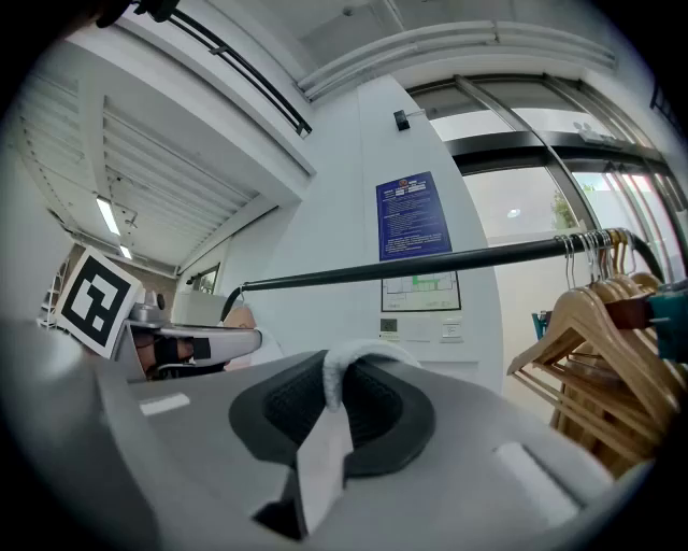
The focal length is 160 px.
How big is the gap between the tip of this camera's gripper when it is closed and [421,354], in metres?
0.538

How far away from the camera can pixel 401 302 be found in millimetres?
595

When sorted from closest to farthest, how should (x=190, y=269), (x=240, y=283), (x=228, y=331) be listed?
(x=228, y=331), (x=240, y=283), (x=190, y=269)

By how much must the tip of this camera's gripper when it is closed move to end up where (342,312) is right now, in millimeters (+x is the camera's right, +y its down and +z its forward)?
(6, 128, 613)

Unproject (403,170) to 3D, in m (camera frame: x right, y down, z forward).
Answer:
(0.329, -0.551, 0.763)

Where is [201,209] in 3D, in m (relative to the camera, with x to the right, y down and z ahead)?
(-1.799, -0.808, 1.609)

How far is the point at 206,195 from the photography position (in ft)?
4.579

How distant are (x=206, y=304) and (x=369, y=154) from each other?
149.2cm

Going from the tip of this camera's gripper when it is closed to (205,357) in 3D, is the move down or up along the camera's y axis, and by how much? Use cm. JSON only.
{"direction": "down", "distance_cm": 2.1}

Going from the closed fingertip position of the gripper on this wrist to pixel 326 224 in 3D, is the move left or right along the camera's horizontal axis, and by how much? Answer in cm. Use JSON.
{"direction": "left", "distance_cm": 9.2}

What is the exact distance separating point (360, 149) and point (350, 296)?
1055mm

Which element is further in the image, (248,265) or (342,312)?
(248,265)

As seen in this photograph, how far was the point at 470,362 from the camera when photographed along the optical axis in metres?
0.411

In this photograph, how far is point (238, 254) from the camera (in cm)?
158.3

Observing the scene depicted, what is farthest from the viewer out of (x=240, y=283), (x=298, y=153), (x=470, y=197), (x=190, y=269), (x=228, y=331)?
(x=190, y=269)

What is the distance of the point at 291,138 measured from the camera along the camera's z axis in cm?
99.3

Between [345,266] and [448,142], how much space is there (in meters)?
1.245

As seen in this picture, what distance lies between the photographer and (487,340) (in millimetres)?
403

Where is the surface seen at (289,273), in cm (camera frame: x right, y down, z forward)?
(-33.6, 0.8, 100.3)

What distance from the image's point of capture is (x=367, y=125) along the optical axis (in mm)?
1086

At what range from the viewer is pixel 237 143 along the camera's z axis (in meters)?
0.718

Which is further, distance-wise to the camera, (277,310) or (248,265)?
(248,265)

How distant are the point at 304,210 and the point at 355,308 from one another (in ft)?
2.682

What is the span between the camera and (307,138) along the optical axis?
1632 mm

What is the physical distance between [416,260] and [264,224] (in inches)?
60.58

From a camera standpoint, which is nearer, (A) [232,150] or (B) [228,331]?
(B) [228,331]

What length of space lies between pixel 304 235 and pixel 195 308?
34.92 inches
